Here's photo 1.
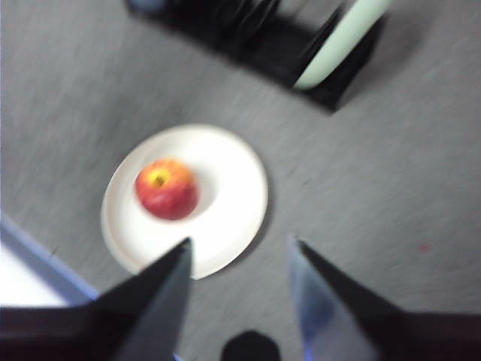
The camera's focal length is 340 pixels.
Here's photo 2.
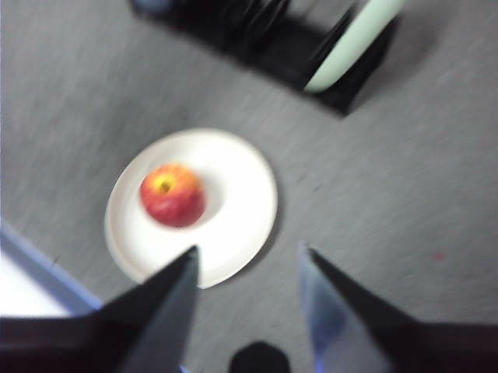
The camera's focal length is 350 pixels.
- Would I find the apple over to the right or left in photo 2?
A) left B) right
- A) left
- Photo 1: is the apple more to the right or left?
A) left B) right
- A) left
